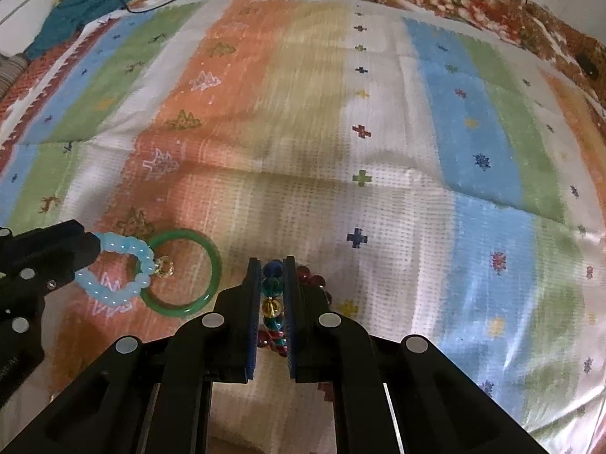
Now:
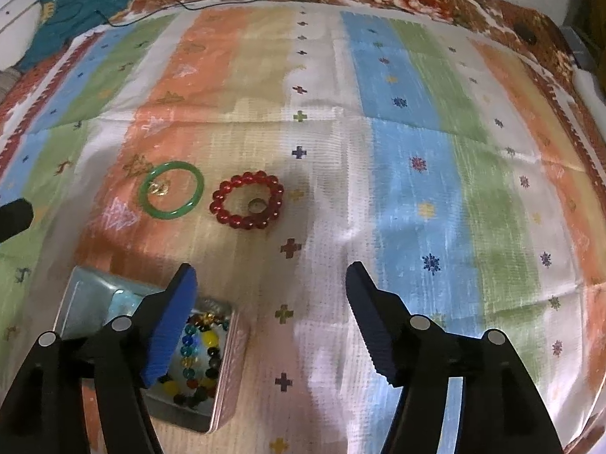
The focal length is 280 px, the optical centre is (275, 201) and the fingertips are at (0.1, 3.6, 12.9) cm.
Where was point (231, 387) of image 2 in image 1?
out of view
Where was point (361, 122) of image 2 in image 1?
[444, 199]
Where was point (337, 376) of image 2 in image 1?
out of view
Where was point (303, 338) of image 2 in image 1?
out of view
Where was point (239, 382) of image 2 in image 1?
out of view
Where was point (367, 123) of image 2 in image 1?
[450, 202]
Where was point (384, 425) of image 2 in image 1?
out of view
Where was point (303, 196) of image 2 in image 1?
[356, 313]
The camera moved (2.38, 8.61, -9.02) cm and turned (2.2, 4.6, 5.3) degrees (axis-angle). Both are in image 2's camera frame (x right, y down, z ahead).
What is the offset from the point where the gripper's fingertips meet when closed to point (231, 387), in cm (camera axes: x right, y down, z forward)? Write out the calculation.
Match in image 1: out of view, so can't triangulate
Estimated depth ≈ 15.6 cm
Right of the camera ≈ -3.0 cm
Down from the camera ≈ 12.5 cm
Offset = (right, down, depth) - fingertips = (-3.0, 12.5, 15.6) - (0.1, 3.6, 12.9) = (-3.1, 8.9, 2.7) cm
Between the fingers? no
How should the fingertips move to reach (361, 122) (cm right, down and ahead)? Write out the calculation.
Match in image 1: (444, 199)
Lens distortion: noticeable, but triangulation still works here
Without the rotation = (444, 199) rotated by (-2.2, -4.6, -5.3) degrees = (414, 196)
Disparity in y = 196 - 122 = 74 px
Pixels from centre = 196 - 201 = -5 px
Depth = (focal length · move down - pixels from centre · move ahead) / disparity = (280 · 8.61 - (-5) · (-9.02)) / 74 = (2410.8 - 45.1) / 74 = 2365.7 / 74 = 32.0 cm
Right of the camera ≈ 10.5 cm
Down from the camera ≈ -9.6 cm
Offset = (right, down, depth) - fingertips = (10.5, -9.6, 32.0) - (0.1, 3.6, 12.9) = (10.4, -13.2, 19.1) cm
Between the fingers? no
